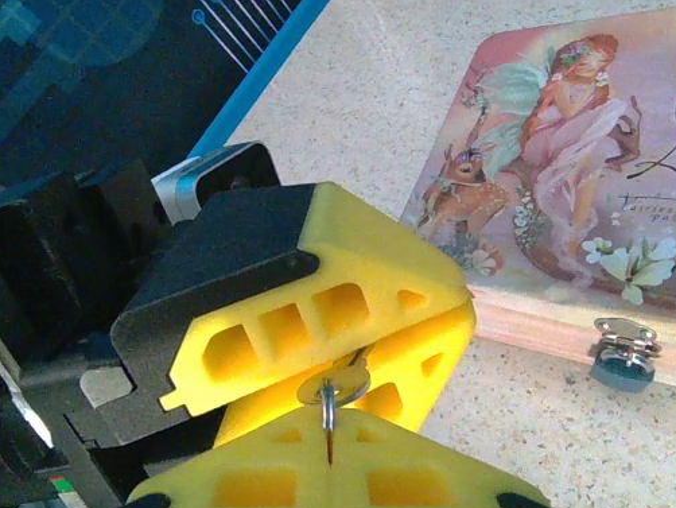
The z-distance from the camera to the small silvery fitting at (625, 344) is 0.229 metres.
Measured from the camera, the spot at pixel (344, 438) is 0.079 metres away.
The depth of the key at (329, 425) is 0.083 metres.
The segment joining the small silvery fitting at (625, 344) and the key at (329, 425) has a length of 0.193 metres.
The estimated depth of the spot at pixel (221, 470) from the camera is 0.071 metres.
